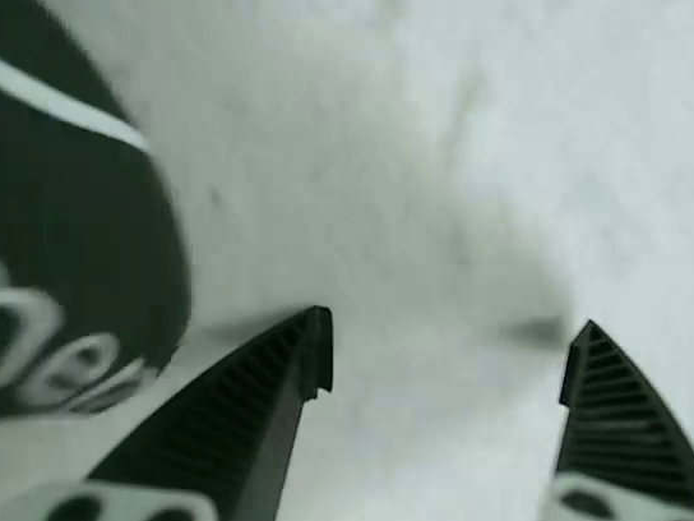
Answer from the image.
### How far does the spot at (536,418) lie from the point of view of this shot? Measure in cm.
12.5 centimetres.

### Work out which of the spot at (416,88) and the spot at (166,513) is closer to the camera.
The spot at (166,513).

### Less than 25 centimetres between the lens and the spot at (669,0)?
Yes.

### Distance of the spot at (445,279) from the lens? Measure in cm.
11.9 centimetres.

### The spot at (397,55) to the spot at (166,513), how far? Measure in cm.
8.6 centimetres.

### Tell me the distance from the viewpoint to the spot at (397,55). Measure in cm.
11.1 centimetres.

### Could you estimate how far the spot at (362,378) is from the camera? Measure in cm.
12.2 centimetres.

